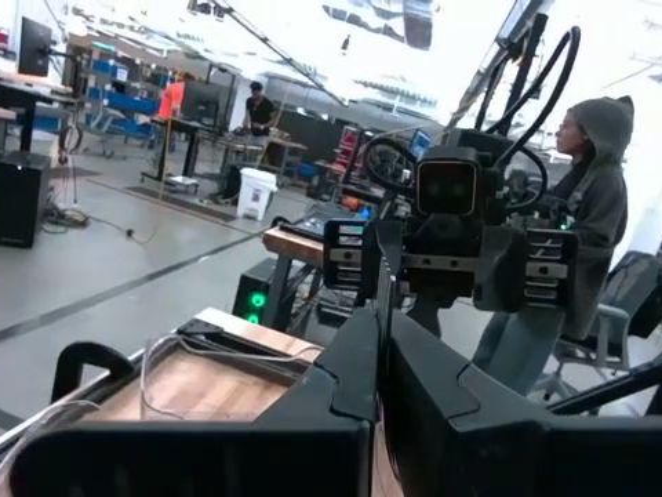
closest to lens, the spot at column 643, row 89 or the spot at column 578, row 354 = spot at column 578, row 354
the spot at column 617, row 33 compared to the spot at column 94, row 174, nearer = spot at column 617, row 33
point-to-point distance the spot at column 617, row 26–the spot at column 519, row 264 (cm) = 505
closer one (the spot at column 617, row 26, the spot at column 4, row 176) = spot at column 4, row 176
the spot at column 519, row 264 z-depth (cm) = 31
